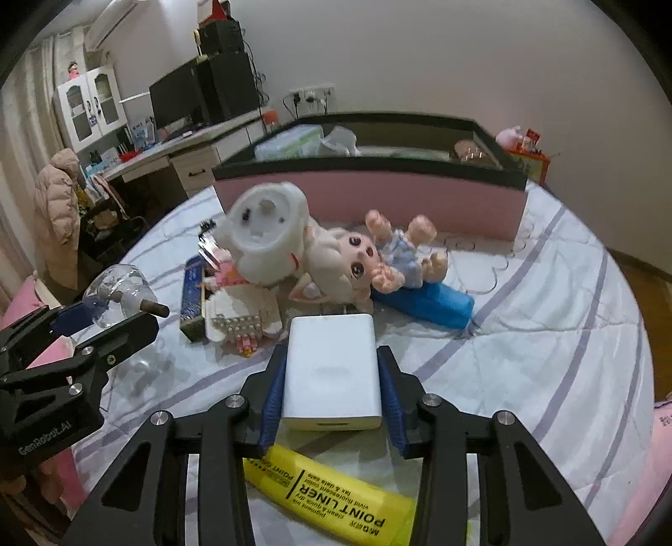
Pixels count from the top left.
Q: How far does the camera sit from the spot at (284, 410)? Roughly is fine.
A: Its depth is about 9 centimeters.
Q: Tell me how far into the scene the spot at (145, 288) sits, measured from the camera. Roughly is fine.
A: The camera is 13 centimeters from the spot at (145, 288).
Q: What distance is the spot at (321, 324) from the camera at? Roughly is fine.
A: I'd say 11 centimeters.
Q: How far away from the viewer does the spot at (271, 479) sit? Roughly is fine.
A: Looks like 8 centimeters.
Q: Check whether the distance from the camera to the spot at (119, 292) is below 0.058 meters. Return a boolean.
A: False
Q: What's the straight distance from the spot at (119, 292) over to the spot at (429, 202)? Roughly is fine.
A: They're about 22 centimeters apart.
